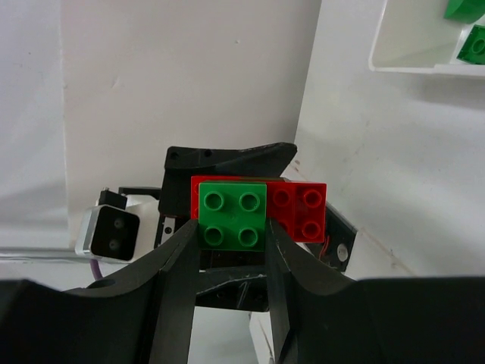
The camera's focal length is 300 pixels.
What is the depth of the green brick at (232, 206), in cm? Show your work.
True size ≈ 3.1 cm
Edge pixels: (231, 249), (233, 183)
Apparent size = √((233 - 231)² + (249 - 183)²) = 66 px
Distance from the camera = focal length · true size / apparent size = 300 · 3.1 / 66 = 14.1 cm
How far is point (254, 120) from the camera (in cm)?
78.4
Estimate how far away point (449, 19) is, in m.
0.303
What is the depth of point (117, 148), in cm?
72.8
